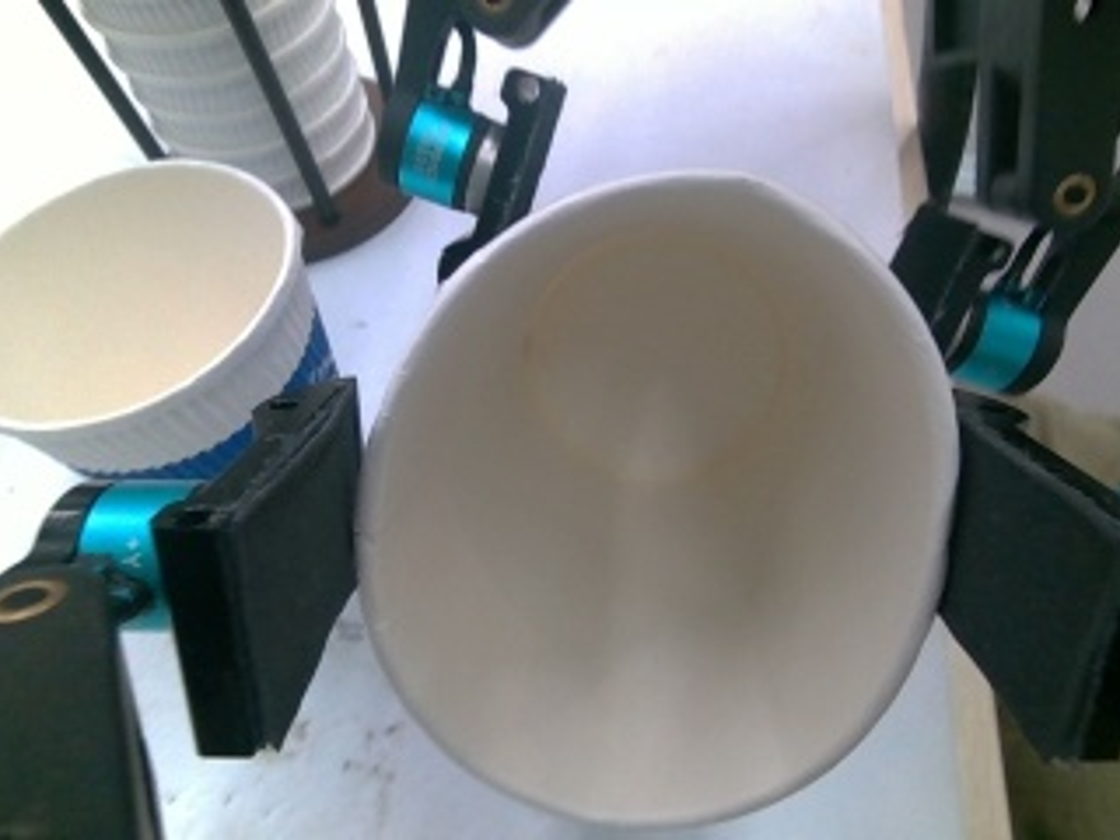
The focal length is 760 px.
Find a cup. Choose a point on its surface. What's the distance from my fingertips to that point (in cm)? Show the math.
Where the fingertips would meet: pixel (625, 469), depth ≈ 11.4 cm
Cup: pixel (659, 467), depth ≈ 13.8 cm
Forward = object depth − fingertip depth = 13.8 − 11.4 = 2.4 cm
Right of the fingertips ≈ 0.8 cm
Down from the fingertips ≈ 0.1 cm
Distance = √(forward² + right² + down²) = √(2.4² + 0.8² + 0.1²) = 2.5 cm
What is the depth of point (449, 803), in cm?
19.1
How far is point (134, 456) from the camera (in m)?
0.160
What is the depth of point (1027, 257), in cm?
11.2
